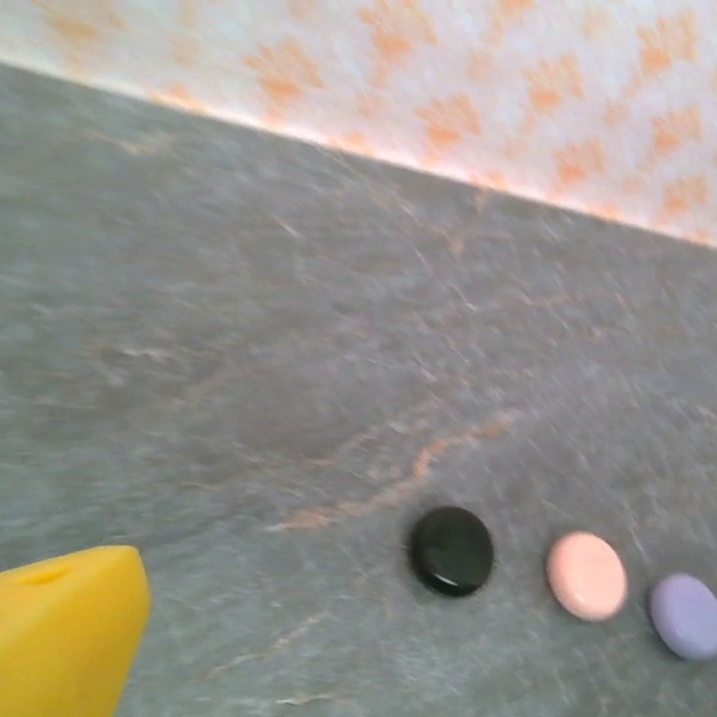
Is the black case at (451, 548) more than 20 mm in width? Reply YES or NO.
YES
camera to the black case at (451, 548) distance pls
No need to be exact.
314 mm
